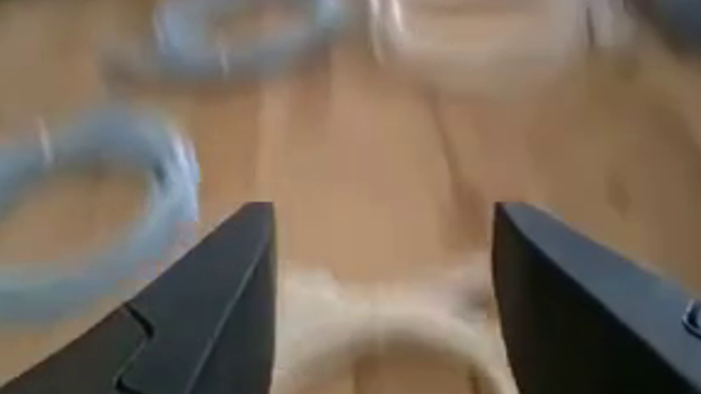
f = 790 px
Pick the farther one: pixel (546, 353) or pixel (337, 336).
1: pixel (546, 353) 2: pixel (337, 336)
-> 2
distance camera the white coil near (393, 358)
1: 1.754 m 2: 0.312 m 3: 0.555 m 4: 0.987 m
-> 2
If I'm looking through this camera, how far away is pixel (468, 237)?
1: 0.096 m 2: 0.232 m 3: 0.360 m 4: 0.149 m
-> 3
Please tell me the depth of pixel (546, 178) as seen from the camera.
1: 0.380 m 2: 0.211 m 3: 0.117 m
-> 1
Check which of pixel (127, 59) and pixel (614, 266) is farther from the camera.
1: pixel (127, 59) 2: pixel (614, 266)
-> 1
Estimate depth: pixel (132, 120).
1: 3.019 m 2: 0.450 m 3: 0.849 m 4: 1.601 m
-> 2
